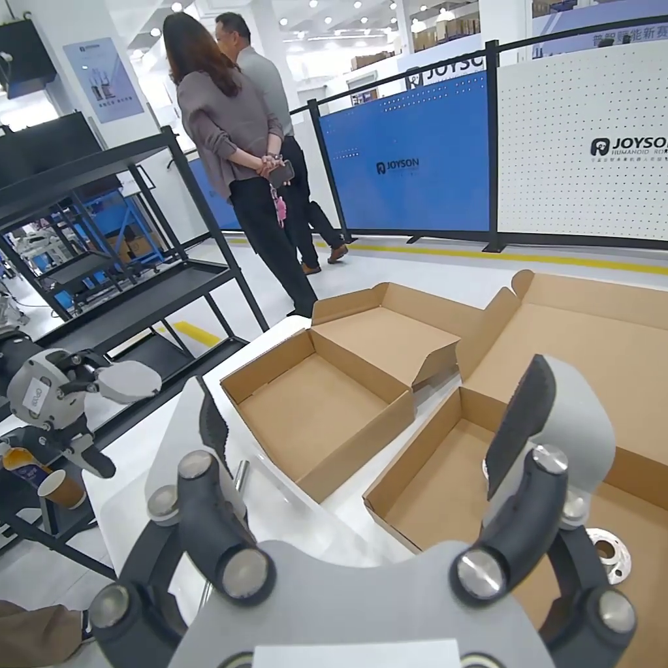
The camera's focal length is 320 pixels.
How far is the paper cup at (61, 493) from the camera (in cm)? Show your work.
True size ~ 9.3 cm
Opposite edges: (46, 478), (76, 507)
Size in the image = sqrt((76 - 46)**2 + (507 - 478)**2) = 42 px
Depth = focal length * true size / size in the image = 320 * 9.3 / 42 = 70.9 cm
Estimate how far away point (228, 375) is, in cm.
59.8
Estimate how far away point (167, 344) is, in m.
1.44
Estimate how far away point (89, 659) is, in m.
0.76
